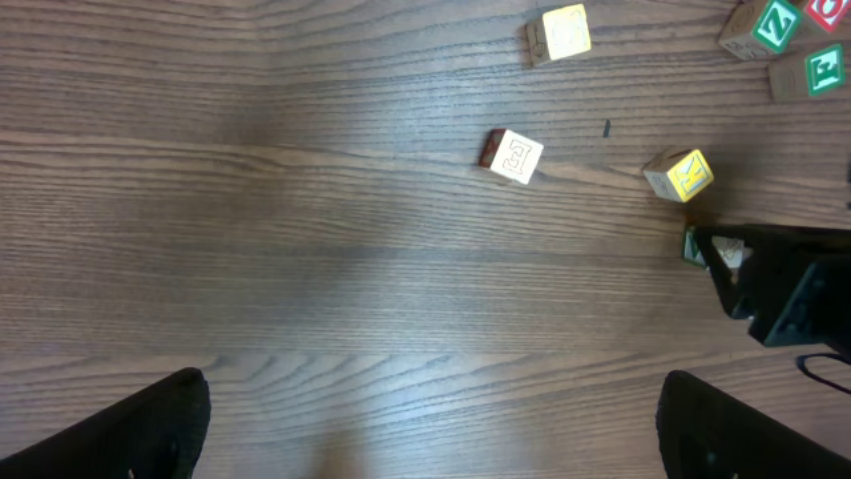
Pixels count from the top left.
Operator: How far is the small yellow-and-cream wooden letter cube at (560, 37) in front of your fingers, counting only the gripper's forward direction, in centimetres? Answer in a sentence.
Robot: Only counting the approach direction, the small yellow-and-cream wooden letter cube at (560, 37) is forward of the fingertip plane by 24.4 cm.
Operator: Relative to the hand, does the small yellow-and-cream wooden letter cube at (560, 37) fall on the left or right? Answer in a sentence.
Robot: The side of the gripper that the small yellow-and-cream wooden letter cube at (560, 37) is on is the right.
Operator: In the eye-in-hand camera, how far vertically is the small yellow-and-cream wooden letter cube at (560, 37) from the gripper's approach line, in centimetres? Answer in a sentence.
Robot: The vertical component of the small yellow-and-cream wooden letter cube at (560, 37)'s offset from the gripper axis, in the wrist image, is 6.7 cm up.
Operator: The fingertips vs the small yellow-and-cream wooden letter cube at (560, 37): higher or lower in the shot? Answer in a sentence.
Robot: The fingertips are lower in the shot.
